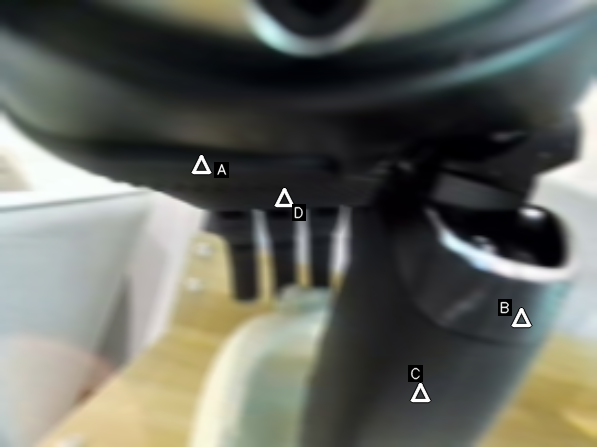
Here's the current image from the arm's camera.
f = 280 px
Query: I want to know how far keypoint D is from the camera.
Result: 7.8 cm
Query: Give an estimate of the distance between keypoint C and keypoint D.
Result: 5.7 cm
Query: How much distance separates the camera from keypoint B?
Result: 5.0 cm
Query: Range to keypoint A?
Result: 5.9 cm
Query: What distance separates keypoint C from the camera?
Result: 6.1 cm
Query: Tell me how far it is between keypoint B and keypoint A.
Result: 6.8 cm
